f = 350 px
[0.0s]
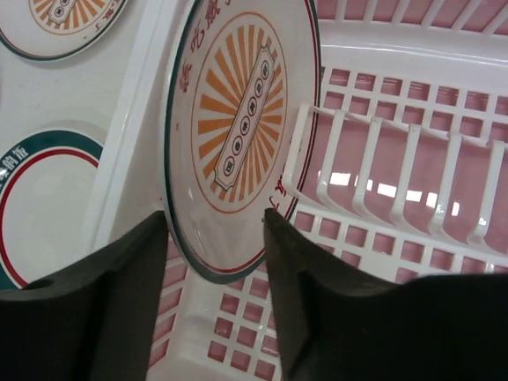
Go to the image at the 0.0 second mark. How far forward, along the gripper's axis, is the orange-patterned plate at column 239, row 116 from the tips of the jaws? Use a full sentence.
In the gripper's forward direction, the gap from the tips to the orange-patterned plate at column 239, row 116 measures 0.06 m.
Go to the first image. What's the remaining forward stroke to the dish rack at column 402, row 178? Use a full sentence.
Ignoring sideways offset, the dish rack at column 402, row 178 is ahead of the fingertips along the approach axis by 0.08 m.
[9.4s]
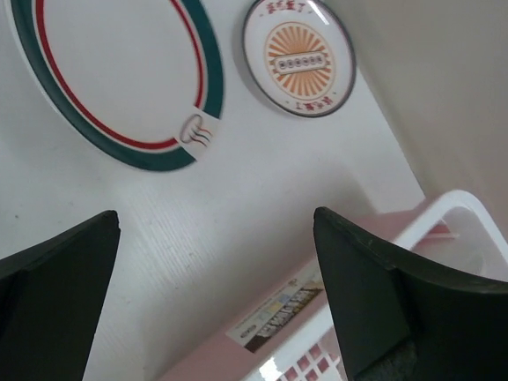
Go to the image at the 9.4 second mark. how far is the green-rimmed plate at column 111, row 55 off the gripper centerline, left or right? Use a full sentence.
The lateral move that lines the hand up with the green-rimmed plate at column 111, row 55 is 0.13 m to the left.
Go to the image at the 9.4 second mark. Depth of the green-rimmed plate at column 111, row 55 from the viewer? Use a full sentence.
The scene depth at the green-rimmed plate at column 111, row 55 is 0.40 m.
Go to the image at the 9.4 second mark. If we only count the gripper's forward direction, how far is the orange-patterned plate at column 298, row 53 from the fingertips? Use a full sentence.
In the gripper's forward direction, the gap from the tips to the orange-patterned plate at column 298, row 53 measures 0.34 m.
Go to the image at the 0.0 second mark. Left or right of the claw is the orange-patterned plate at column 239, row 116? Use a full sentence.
For alignment with the orange-patterned plate at column 239, row 116, the direction of travel is right.
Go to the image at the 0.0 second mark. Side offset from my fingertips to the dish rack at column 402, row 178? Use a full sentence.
To be in line with the dish rack at column 402, row 178, the fingertips should slide 0.13 m to the right.
